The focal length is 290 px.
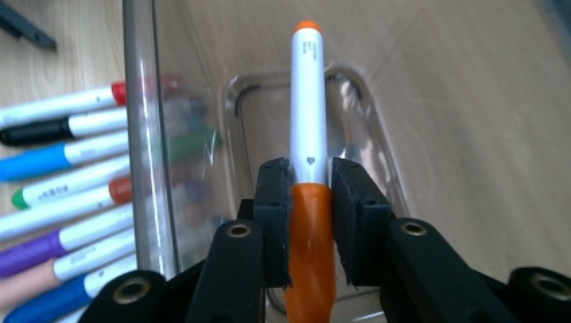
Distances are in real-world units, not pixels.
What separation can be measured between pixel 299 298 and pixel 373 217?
0.124ft

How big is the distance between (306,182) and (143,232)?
0.184ft

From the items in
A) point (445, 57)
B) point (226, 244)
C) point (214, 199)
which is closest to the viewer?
point (226, 244)

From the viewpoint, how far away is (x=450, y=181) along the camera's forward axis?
22.6 cm

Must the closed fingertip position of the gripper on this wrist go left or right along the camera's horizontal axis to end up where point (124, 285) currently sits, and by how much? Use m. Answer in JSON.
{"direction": "left", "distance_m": 0.040}

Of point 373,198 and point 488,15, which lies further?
point 488,15

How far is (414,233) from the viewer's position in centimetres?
6.8

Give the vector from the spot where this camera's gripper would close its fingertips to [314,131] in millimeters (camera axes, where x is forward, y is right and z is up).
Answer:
(11, 4, 19)

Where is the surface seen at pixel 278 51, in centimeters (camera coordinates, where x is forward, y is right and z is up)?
(24.8, -0.6, 9.3)

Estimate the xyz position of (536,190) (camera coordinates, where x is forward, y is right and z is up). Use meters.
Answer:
(0.231, 0.200, -0.023)

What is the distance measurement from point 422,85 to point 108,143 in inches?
9.78

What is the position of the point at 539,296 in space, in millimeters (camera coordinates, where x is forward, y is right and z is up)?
(54, 47, -25)

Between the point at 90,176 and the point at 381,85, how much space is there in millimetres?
228

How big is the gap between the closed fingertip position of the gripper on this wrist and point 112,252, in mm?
144

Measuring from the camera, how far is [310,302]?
9.1 cm

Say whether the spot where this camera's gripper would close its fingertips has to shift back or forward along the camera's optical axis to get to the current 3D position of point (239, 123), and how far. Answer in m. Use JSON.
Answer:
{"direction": "forward", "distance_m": 0.114}

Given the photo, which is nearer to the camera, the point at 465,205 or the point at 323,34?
the point at 465,205

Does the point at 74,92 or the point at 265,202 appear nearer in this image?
the point at 265,202

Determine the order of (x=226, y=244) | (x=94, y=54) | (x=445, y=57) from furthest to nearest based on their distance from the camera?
(x=445, y=57) → (x=94, y=54) → (x=226, y=244)

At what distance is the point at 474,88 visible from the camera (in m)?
0.253

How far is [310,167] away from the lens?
0.371 feet

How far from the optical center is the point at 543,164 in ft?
0.779

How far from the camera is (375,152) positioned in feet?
0.745

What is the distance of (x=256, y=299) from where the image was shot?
0.050m

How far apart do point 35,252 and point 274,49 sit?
0.219 m

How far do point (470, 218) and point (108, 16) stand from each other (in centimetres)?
33.4

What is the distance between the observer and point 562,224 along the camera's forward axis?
22.4cm
